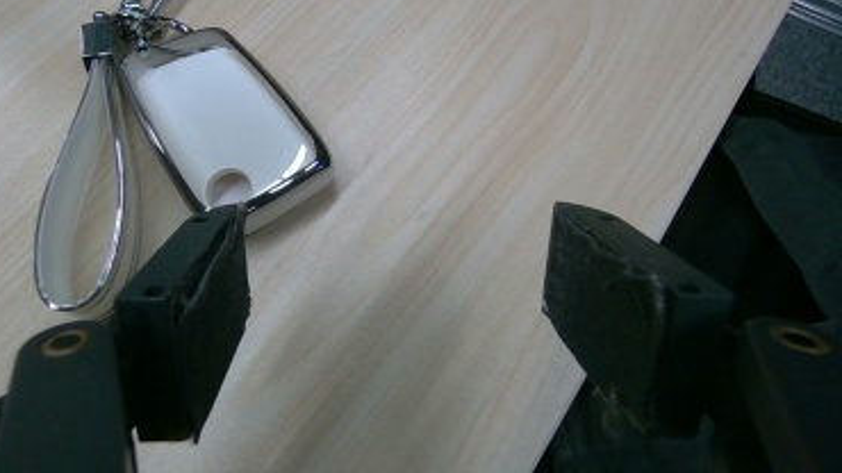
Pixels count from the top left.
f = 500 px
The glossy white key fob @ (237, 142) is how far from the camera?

Somewhere near 0.14 metres.

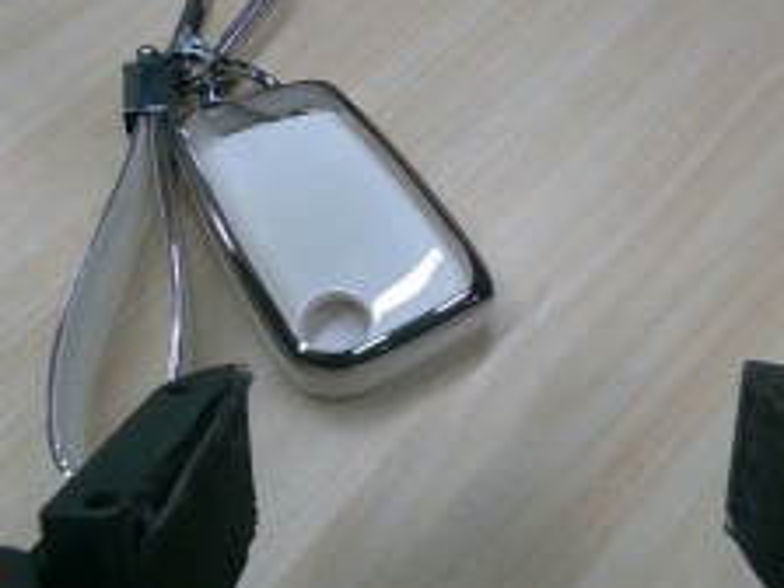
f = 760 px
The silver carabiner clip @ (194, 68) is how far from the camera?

Somewhere near 0.16 metres.

